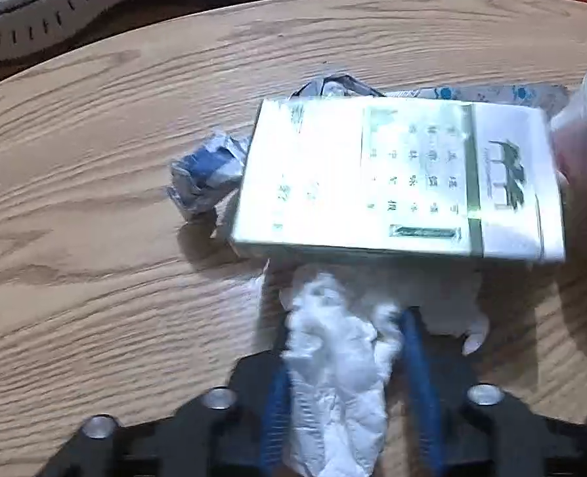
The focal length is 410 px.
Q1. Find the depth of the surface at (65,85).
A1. 0.24 m

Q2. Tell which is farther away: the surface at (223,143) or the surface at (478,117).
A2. the surface at (223,143)

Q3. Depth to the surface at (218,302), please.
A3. 0.15 m

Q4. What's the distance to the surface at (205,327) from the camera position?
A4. 0.14 m

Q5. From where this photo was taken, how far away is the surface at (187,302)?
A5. 0.15 m

